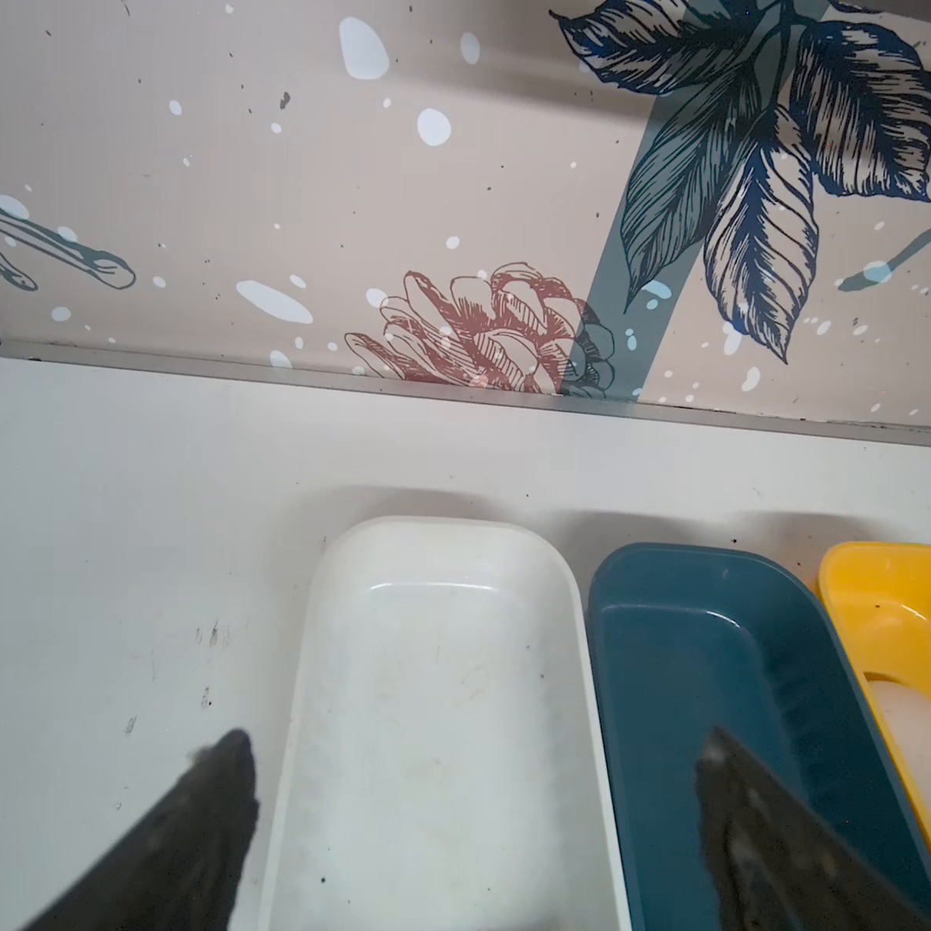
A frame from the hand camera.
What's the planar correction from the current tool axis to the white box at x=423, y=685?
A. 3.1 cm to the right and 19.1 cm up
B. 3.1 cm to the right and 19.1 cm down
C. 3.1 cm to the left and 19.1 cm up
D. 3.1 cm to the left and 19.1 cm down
D. 3.1 cm to the left and 19.1 cm down
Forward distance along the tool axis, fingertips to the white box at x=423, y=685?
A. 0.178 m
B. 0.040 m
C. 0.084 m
A. 0.178 m
